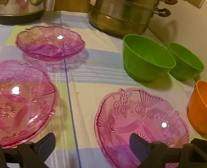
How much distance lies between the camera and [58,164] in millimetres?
183

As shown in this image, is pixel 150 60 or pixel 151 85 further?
pixel 150 60

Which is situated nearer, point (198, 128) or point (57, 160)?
point (57, 160)

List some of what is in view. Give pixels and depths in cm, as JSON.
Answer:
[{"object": "stacked steel steamer pot", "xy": [123, 6], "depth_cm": 45.4}]

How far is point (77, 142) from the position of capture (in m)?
0.219

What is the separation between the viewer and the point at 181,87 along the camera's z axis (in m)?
0.427

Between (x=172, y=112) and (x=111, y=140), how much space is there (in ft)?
0.451

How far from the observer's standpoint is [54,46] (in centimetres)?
39.9

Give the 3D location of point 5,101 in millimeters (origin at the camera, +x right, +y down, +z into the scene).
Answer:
(-175, 28, 224)

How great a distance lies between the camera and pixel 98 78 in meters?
0.344

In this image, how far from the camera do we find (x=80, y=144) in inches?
8.55

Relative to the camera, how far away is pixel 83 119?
0.834 ft

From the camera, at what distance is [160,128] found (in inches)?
10.62

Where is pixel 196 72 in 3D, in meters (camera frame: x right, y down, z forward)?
(0.285, -0.041, 0.396)

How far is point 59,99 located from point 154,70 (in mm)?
212

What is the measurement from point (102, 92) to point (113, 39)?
0.282 metres

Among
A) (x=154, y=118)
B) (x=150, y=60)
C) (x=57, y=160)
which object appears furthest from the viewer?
(x=150, y=60)

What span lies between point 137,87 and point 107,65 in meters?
0.097
